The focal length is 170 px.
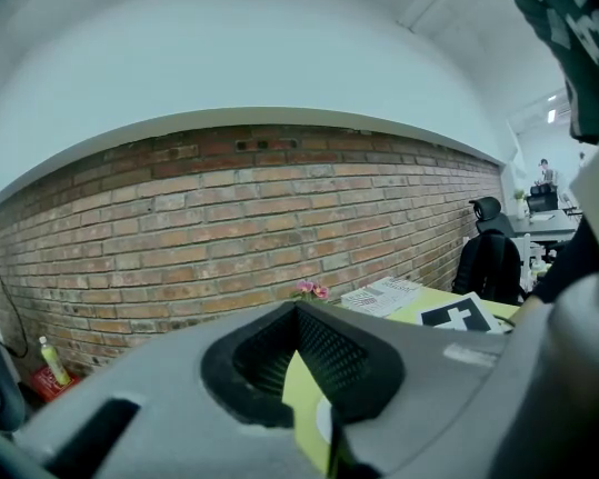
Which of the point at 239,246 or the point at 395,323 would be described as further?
the point at 239,246

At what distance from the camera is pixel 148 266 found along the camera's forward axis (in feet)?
1.414

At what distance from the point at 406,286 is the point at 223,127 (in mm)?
876

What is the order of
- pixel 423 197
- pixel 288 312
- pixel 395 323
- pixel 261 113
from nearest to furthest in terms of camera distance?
pixel 395 323, pixel 288 312, pixel 261 113, pixel 423 197

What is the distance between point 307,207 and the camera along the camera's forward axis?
0.587 meters

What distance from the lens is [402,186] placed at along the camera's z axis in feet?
2.419

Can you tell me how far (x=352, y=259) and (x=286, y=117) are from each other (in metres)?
0.574

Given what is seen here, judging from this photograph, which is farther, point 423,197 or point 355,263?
point 423,197

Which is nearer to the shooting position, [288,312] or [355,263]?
[288,312]

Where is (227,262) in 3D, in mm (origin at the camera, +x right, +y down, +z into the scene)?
(-230, 78, 510)

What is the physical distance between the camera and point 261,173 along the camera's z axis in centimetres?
53.7

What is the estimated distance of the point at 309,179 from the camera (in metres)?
0.590

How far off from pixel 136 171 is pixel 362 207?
87.2 centimetres

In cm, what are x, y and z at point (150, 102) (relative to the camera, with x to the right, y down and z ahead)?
(-44.1, -40.0, 29.1)

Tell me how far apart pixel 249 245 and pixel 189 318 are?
1.073ft

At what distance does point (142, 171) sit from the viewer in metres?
0.411

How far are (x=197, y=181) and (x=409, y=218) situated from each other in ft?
3.039

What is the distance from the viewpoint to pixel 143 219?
16.63 inches

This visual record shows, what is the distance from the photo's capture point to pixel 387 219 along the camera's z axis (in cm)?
70.3

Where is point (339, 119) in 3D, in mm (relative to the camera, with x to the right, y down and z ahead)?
(156, -441, 527)

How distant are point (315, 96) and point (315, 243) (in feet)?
1.679

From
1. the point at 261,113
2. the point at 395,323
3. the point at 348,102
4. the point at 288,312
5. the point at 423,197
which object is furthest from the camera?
the point at 423,197

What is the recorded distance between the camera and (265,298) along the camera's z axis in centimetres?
54.7
